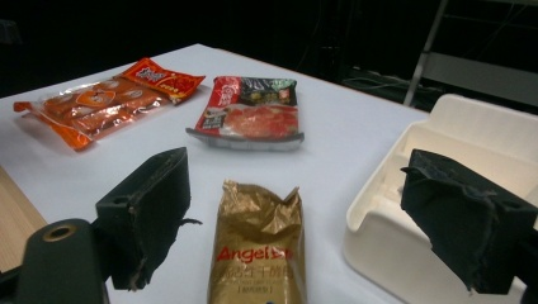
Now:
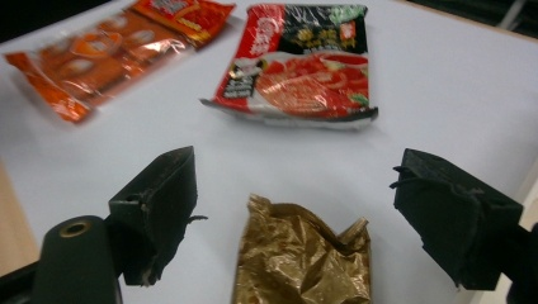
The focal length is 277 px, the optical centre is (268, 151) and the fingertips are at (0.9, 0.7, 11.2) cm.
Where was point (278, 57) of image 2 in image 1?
[238, 106]
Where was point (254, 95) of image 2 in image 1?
[223, 127]
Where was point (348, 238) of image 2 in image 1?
[287, 198]
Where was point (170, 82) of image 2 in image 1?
[156, 125]
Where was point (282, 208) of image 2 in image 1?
[246, 187]
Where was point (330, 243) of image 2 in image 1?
[277, 202]
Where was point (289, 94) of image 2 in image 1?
[247, 126]
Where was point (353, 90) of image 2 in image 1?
[288, 124]
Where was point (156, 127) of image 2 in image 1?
[147, 152]
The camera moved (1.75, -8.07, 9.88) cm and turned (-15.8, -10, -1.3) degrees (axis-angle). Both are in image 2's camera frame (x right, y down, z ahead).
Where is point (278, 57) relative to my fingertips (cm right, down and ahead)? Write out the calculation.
Match in image 1: (238, 106)
Lens distortion: small
Corrected for the turn = (238, 106) rotated by (15.8, 10, 1.3) degrees = (288, 22)
Shift in y = 22 - 57 = -35 px
Pixels from centre = 22 - 151 = -129 px
Depth = (focal length * move down - pixels from centre * move ahead) / shift = (277 * (-8.07) - (-129) * 9.88) / (-35) = (-2235.39 - (-1274.52)) / (-35) = -960.87 / (-35) = 27.5 cm
Right of the camera = (x - centre x) * depth / focal length = (278 - 268) * 27.5 / 277 = 1.0 cm
Down from the camera = (y - centre y) * depth / focal length = (57 - 151) * 27.5 / 277 = -9.3 cm
From the fingertips = (right, down, depth) - fingertips = (1.0, -9.3, 27.5) - (0.9, 0.7, 11.2) = (0.1, -10.0, 16.3) cm
If I closed now, would that point be between the fingertips? no
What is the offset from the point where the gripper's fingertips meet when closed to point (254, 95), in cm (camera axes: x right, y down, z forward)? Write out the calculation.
Match in image 1: (223, 127)
Lens distortion: small
Corrected for the turn = (223, 127) rotated by (15.8, 10, 1.3) degrees = (272, 46)
Shift in y = 46 - 95 = -49 px
Pixels from centre = 46 - 151 = -105 px
Depth = (focal length * move down - pixels from centre * move ahead) / shift = (277 * (-8.07) - (-105) * 9.88) / (-49) = (-2235.39 - (-1037.4)) / (-49) = -1197.99 / (-49) = 24.4 cm
Right of the camera = (x - centre x) * depth / focal length = (254 - 268) * 24.4 / 277 = -1.2 cm
Down from the camera = (y - centre y) * depth / focal length = (95 - 151) * 24.4 / 277 = -4.9 cm
From the fingertips = (right, down, depth) - fingertips = (-1.2, -4.9, 24.4) - (0.9, 0.7, 11.2) = (-2.1, -5.6, 13.2) cm
If I closed now, would that point be between the fingertips? no
